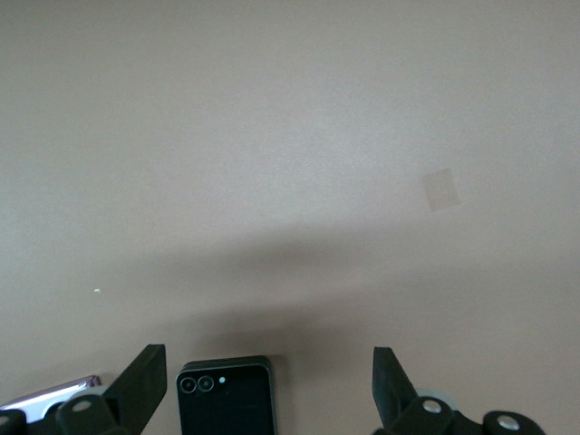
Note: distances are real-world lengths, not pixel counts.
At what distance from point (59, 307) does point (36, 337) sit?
0.099ft

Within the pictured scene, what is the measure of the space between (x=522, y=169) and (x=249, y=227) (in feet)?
0.713

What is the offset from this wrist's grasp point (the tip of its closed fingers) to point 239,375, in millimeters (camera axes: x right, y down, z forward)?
(-30, 54, 99)

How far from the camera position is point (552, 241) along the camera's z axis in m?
0.275

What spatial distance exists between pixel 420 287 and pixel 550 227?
11.3 centimetres

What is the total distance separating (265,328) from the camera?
0.277 metres

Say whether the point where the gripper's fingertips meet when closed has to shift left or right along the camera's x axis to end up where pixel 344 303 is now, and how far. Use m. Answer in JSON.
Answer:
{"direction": "right", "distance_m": 0.051}

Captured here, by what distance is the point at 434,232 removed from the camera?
0.274 m

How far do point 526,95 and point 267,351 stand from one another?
283mm

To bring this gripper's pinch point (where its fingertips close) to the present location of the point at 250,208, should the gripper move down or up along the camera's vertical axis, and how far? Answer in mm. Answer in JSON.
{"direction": "up", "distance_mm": 72}

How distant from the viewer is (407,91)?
0.268 metres

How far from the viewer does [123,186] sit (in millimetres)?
270

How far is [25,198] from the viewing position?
0.270 m

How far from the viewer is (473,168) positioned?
0.892ft

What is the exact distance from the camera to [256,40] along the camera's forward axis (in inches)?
10.45

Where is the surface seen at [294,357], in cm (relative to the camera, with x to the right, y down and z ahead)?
(0.2, 10.8, 27.8)

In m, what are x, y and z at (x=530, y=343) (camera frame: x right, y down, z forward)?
(0.190, 0.097, 0.279)

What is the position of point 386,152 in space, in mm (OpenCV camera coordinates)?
(72, -53, 271)

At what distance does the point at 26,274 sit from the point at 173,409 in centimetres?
15.7

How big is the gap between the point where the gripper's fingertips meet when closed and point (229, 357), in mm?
130

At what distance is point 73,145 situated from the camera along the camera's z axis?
26.8 centimetres

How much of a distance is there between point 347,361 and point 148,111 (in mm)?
249
